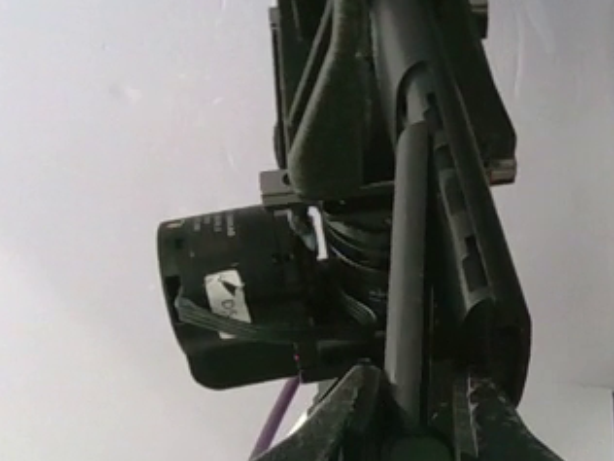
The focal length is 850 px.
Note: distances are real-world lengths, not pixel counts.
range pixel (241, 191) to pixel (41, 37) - 7.6 inches
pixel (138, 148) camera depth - 28.7 inches
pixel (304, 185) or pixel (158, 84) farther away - Pixel (158, 84)
